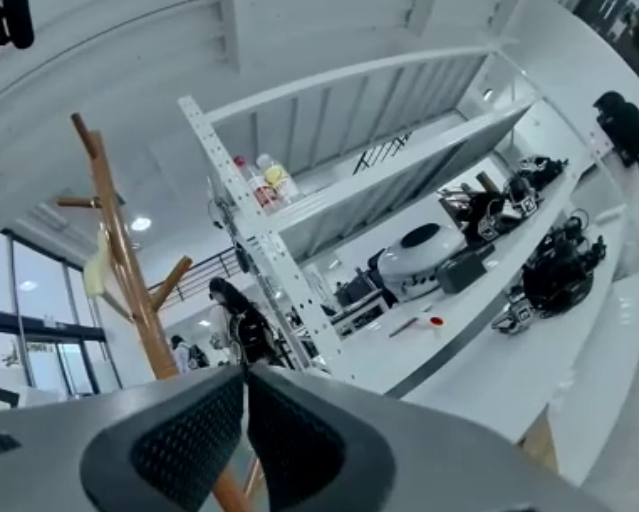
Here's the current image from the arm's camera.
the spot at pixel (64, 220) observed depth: 3.16 m.
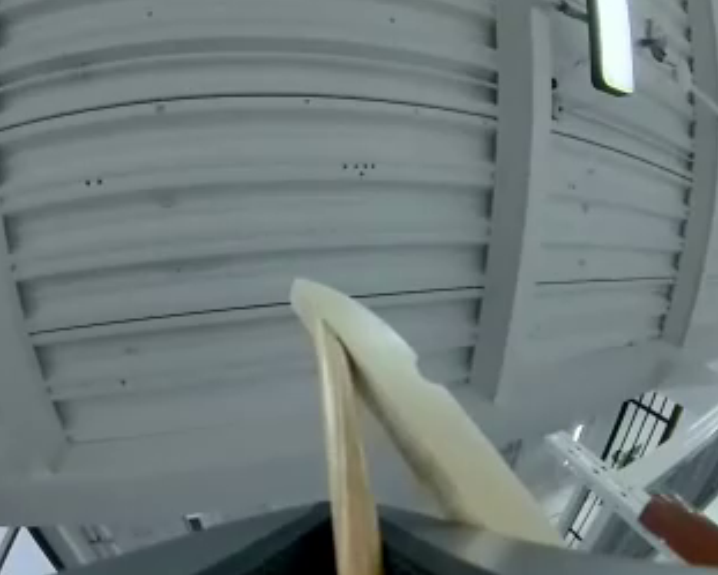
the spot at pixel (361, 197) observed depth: 1.27 m.
